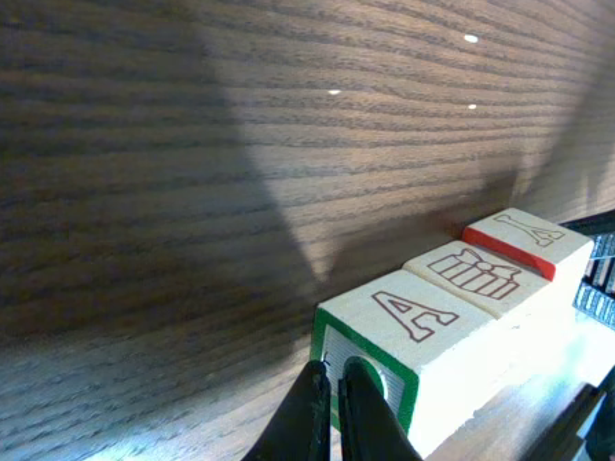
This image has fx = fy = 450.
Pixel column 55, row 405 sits 69 mm from the camera.
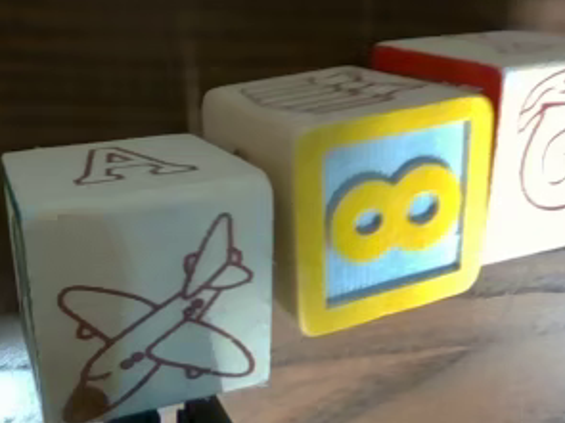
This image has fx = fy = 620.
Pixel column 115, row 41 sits 91 mm from the camera.
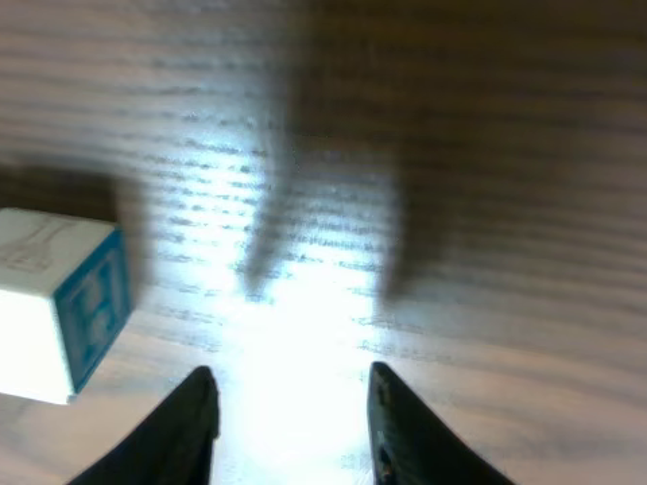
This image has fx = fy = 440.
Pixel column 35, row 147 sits 95 mm from the camera.
